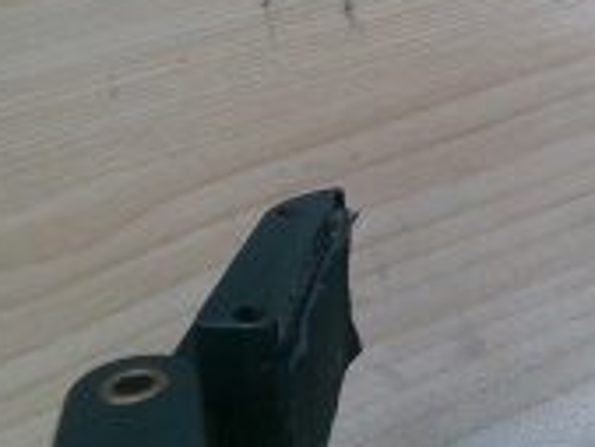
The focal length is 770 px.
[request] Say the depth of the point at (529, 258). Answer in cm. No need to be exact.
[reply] 15
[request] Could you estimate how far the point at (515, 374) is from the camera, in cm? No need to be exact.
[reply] 14
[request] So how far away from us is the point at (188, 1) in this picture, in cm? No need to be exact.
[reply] 22
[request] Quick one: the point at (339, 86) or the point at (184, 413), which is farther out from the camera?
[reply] point at (339, 86)
